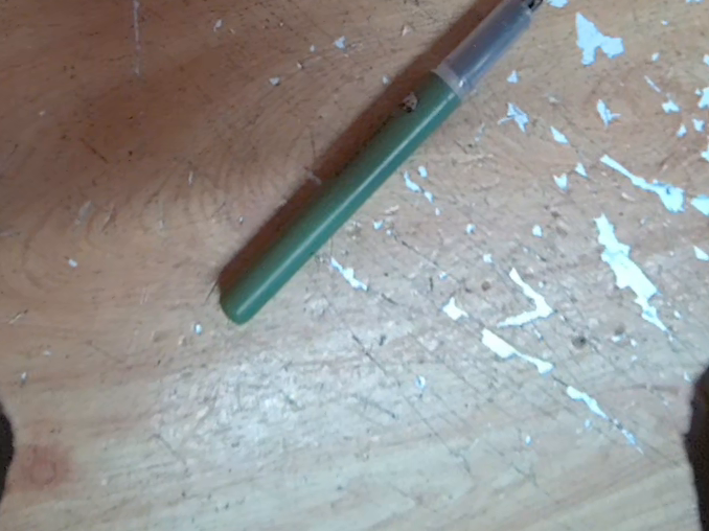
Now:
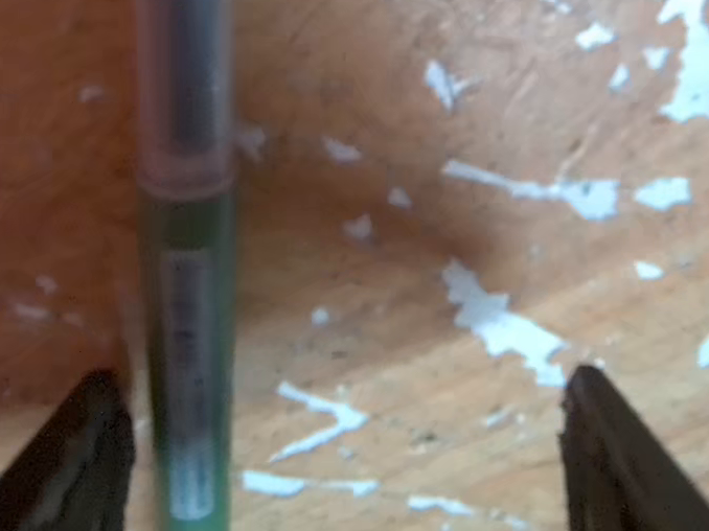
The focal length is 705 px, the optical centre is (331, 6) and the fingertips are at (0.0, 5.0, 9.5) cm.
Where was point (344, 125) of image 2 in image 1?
[560, 123]
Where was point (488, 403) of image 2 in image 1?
[616, 324]
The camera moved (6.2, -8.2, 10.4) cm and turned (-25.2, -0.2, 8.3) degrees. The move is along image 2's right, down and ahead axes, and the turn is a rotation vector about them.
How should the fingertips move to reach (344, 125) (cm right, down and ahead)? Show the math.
Match in image 1: (560, 123)
Lens distortion: small
Corrected for the turn = (560, 123) rotated by (25.2, 0.2, -8.3) degrees = (563, -229)
Shift in y = -229 - 125 = -354 px
Pixels from centre = -229 - 6 = -235 px
Depth = (focal length * move down - pixels from centre * move ahead) / shift = (705 * (-8.2) - (-235) * 10.4) / (-354) = (-5781 - (-2444)) / (-354) = -3337 / (-354) = 9.4 cm
Right of the camera = (x - centre x) * depth / focal length = (344 - 331) * 9.4 / 705 = 0.2 cm
Down from the camera = (y - centre y) * depth / focal length = (125 - 6) * 9.4 / 705 = 1.6 cm
Offset = (right, down, depth) - fingertips = (0.2, 1.6, 9.4) - (0.0, 5.0, 9.5) = (0.2, -3.4, -0.1) cm
Is that point where the fingertips would close? no
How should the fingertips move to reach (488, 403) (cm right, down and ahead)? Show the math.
Match in image 1: (616, 324)
Lens distortion: small
Corrected for the turn = (616, 324) rotated by (25.2, 0.2, -8.3) degrees = (615, -44)
Shift in y = -44 - 403 = -447 px
Pixels from centre = -44 - 6 = -50 px
Depth = (focal length * move down - pixels from centre * move ahead) / shift = (705 * (-8.2) - (-50) * 10.4) / (-447) = (-5781 - (-520)) / (-447) = -5261 / (-447) = 11.8 cm
Right of the camera: about 2.6 cm
Down from the camera: about 6.2 cm
Offset = (right, down, depth) - fingertips = (2.6, 6.2, 11.8) - (0.0, 5.0, 9.5) = (2.6, 1.2, 2.3) cm
Is that point where the fingertips would close? no
